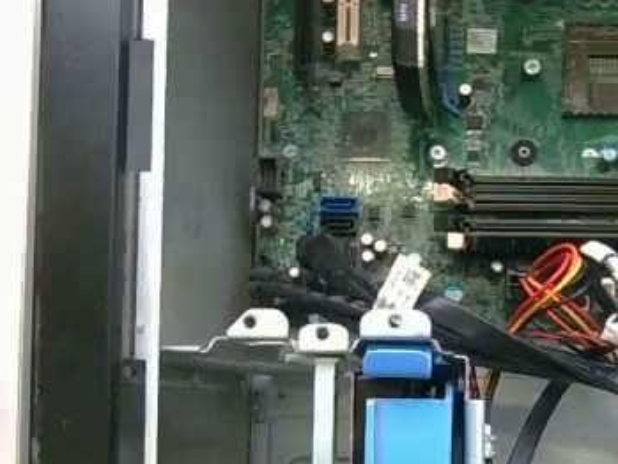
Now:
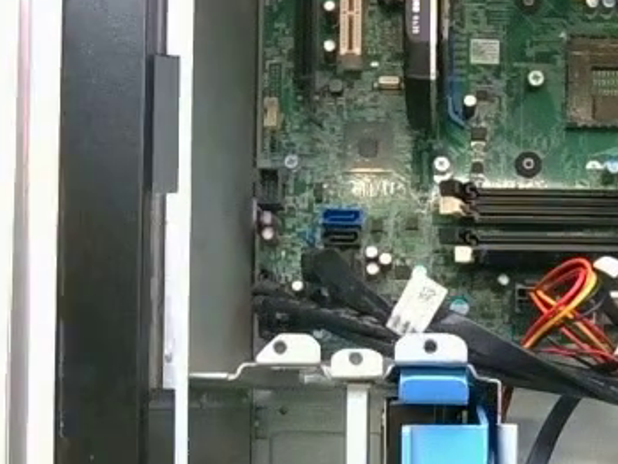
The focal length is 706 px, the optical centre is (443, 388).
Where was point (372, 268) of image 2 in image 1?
[367, 255]
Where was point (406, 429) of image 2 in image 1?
[370, 402]
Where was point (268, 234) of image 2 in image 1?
[267, 222]
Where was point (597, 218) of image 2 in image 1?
[592, 206]
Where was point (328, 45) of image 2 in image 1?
[326, 36]
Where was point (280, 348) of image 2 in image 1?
[250, 322]
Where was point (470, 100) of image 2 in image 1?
[465, 88]
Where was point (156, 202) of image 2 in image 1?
[130, 181]
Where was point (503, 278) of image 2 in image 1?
[497, 265]
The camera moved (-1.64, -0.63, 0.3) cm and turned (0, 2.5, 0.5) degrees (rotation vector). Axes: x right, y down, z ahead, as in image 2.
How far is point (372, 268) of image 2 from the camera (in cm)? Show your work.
In image 1: (367, 255)
Lens distortion: small
Without the rotation = (367, 255) rotated by (0, -2.5, -0.5) degrees = (335, 255)
Parallax in x = 335 - 372 = -37 px
Pixels from centre = 335 - 443 = -108 px
Depth = (focal length × move right - pixels from centre × move ahead) / parallax = (706 × (-1.64) - (-108) × 0.3) / (-37) = (-1157.84 - (-32.4)) / (-37) = -1125.44 / (-37) = 30.4 cm
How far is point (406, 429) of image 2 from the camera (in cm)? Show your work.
In image 1: (370, 402)
Lens distortion: small
Without the rotation = (370, 402) rotated by (0, -2.5, -0.5) degrees = (339, 403)
Parallax in x = 339 - 406 = -67 px
Pixels from centre = 339 - 443 = -104 px
Depth = (focal length × move right - pixels from centre × move ahead) / parallax = (706 × (-1.64) - (-104) × 0.3) / (-67) = (-1157.84 - (-31.2)) / (-67) = -1126.64 / (-67) = 16.8 cm
